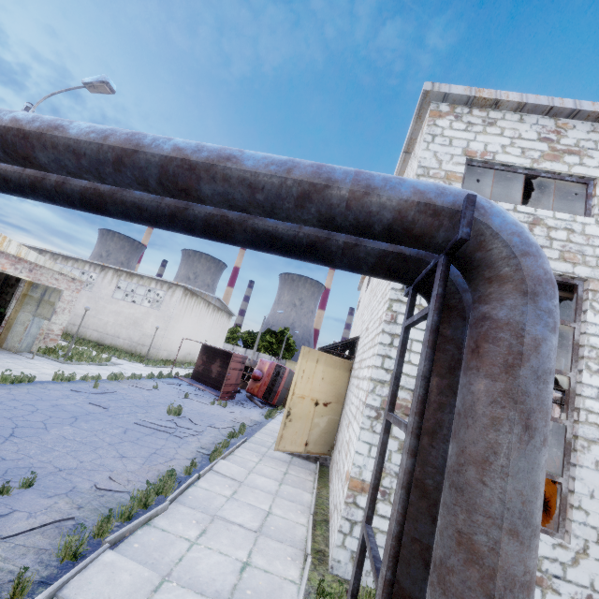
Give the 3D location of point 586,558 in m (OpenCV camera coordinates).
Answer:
(5.09, 4.59, 5.32)

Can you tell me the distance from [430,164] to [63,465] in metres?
11.1

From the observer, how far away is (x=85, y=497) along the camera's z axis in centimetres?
584

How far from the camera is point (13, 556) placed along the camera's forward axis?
13.6 ft

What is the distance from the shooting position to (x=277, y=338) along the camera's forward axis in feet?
220

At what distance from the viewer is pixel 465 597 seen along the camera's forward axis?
1.85 metres

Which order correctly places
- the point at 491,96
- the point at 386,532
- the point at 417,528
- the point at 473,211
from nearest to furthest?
the point at 473,211, the point at 417,528, the point at 386,532, the point at 491,96

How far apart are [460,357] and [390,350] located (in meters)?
3.44

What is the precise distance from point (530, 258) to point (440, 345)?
1305 millimetres

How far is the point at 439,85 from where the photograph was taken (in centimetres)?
770

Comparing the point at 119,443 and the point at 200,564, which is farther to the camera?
the point at 119,443

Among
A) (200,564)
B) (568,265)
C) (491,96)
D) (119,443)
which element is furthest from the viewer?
(119,443)

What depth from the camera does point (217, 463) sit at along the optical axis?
29.5ft

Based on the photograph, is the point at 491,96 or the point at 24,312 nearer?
the point at 491,96

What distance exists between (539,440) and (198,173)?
3356 millimetres

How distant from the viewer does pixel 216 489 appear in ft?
25.1

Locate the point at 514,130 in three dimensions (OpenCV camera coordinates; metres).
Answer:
(5.35, -4.20, 7.45)

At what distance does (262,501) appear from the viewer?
7.68 m

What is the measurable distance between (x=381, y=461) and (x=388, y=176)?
9.20 feet

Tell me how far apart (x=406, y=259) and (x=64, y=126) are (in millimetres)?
3823

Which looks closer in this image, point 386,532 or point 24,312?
point 386,532

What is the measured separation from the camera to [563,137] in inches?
287

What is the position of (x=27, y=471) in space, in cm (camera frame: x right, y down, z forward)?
(-559, 353, 615)
